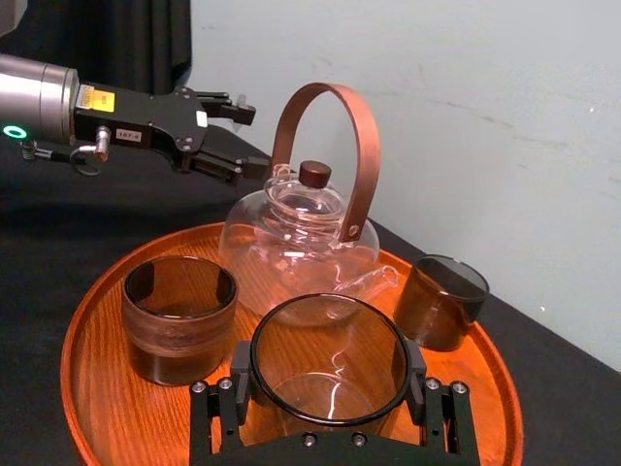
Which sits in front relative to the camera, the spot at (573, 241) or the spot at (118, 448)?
the spot at (118, 448)

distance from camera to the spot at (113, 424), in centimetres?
I'd say 21.6 centimeters.

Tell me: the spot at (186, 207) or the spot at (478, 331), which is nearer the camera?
Going with the spot at (478, 331).

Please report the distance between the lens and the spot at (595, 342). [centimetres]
Estimated at 39.2 centimeters.

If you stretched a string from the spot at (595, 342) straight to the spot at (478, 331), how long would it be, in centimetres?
Around 15.0 centimeters.

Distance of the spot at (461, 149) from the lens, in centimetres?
That's 46.3 centimeters.

